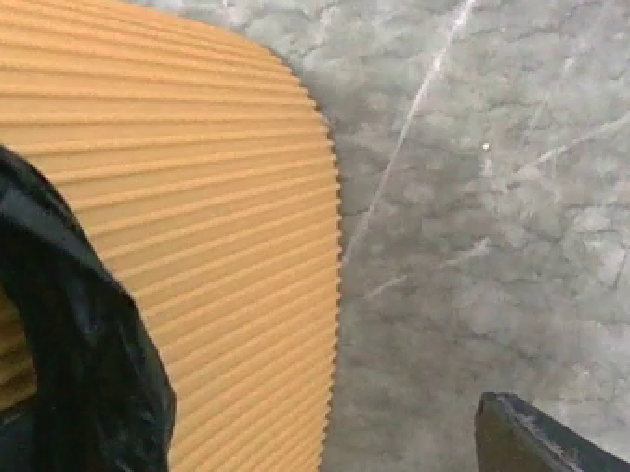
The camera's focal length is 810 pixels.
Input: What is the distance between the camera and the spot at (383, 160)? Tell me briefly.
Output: The depth is 258 millimetres.
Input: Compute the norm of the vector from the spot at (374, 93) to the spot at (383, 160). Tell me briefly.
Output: Close to 21 millimetres.
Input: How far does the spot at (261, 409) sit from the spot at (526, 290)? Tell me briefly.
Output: I'd say 86 millimetres.
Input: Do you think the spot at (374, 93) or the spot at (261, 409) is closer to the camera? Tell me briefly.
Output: The spot at (261, 409) is closer.
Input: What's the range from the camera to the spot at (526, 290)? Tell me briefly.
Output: Roughly 240 millimetres from the viewpoint.
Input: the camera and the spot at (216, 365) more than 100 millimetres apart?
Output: yep
